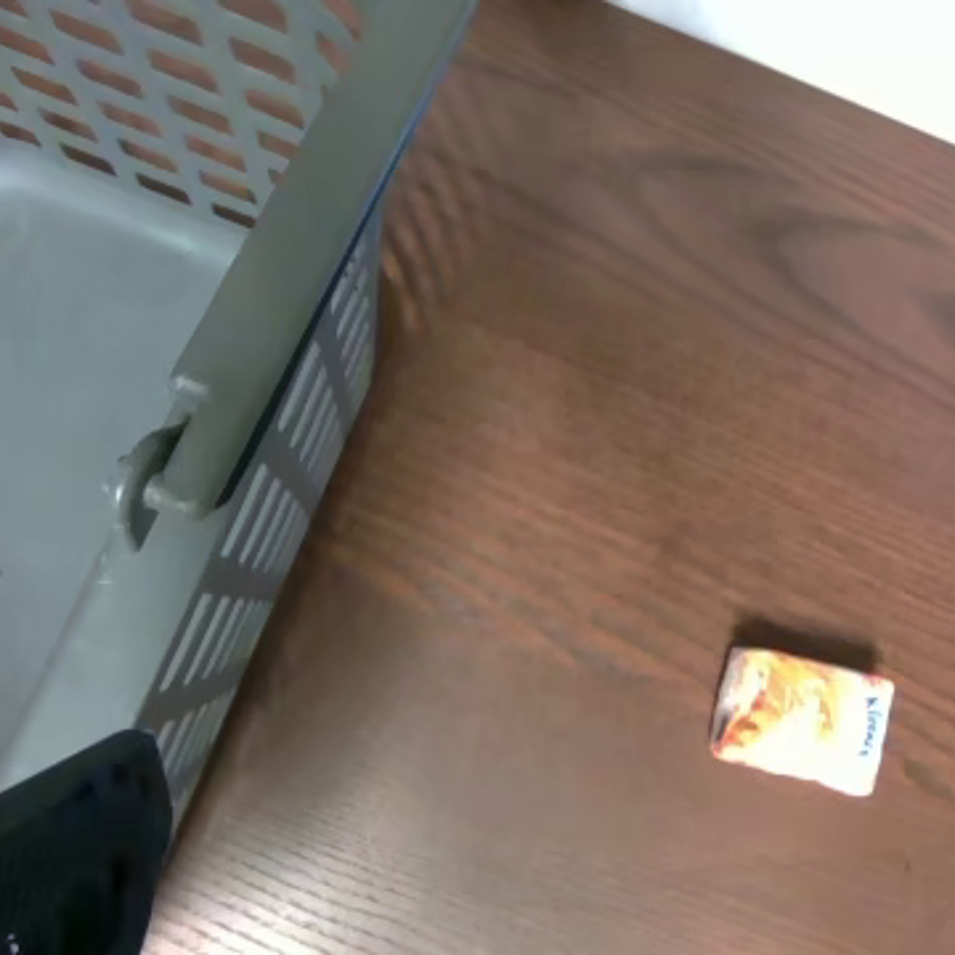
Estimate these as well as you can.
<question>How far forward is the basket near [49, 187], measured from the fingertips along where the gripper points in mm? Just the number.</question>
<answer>356</answer>
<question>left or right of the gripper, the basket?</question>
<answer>left</answer>
